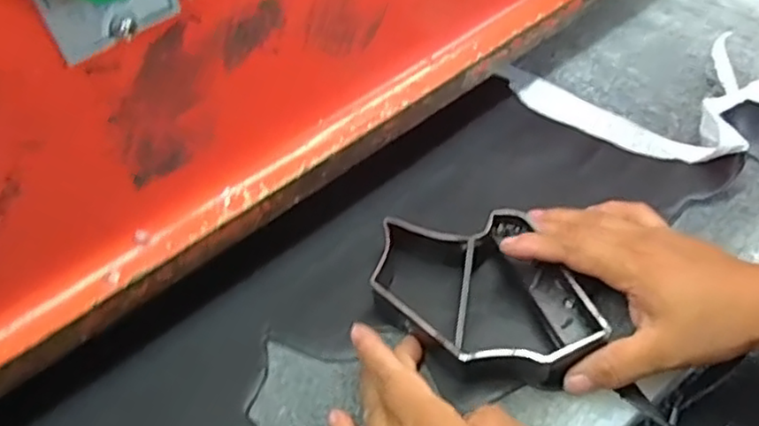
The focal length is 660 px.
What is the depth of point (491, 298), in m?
0.402
